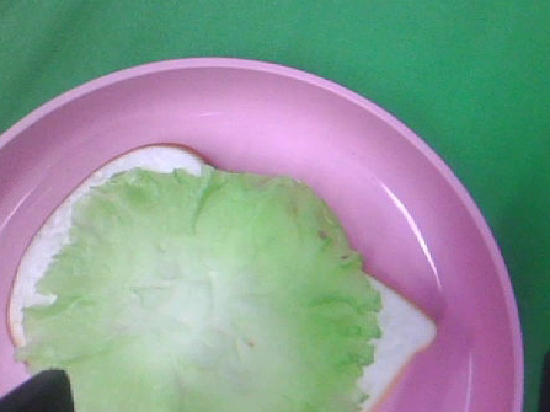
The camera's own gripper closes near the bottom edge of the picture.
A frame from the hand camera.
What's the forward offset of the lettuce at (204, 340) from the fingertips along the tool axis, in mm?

About 86 mm along the axis.

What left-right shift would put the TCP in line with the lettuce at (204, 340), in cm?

Looks like 3.1 cm left.

